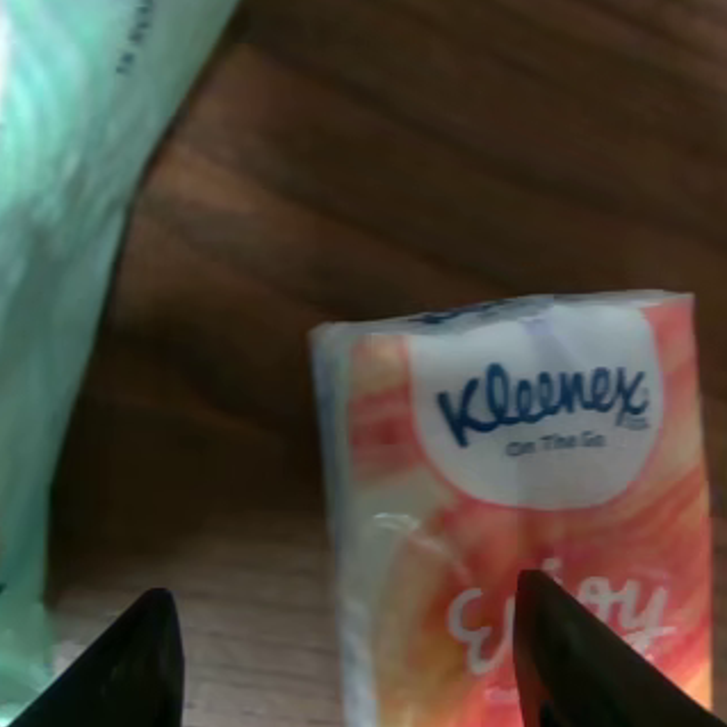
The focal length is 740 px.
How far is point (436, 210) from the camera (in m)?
0.121
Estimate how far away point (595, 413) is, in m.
0.095
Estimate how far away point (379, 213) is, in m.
0.119
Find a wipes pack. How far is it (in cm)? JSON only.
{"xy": [509, 411], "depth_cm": 9.2}
